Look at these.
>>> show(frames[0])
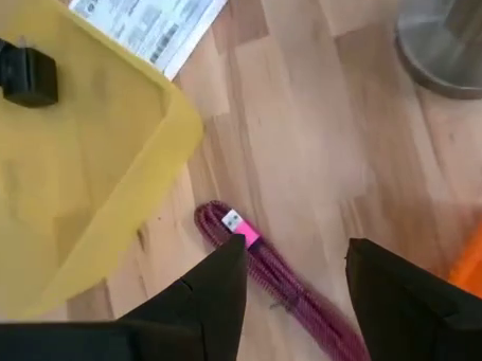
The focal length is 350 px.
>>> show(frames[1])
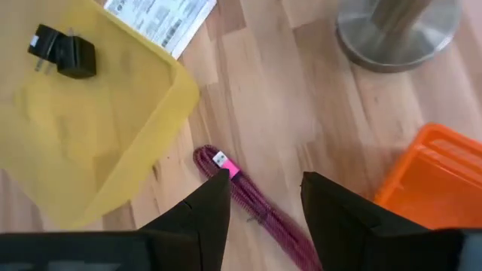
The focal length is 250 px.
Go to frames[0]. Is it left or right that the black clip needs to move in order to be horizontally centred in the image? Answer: right
